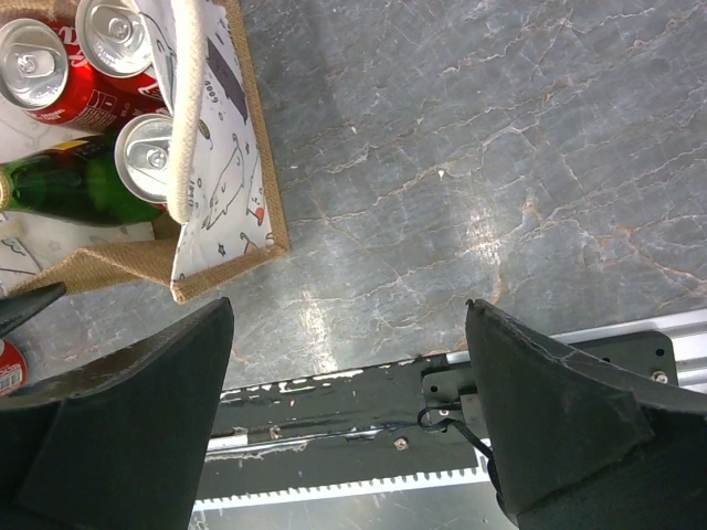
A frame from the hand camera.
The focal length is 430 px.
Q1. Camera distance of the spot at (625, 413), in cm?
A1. 6.4 cm

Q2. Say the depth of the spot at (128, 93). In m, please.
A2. 0.279 m

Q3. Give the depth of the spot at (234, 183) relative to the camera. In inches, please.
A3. 11.9 in

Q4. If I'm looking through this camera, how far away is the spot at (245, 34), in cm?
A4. 35.1 cm

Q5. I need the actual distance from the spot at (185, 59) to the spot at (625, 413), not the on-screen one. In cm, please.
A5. 15.9 cm

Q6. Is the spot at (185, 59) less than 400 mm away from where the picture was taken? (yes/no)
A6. yes

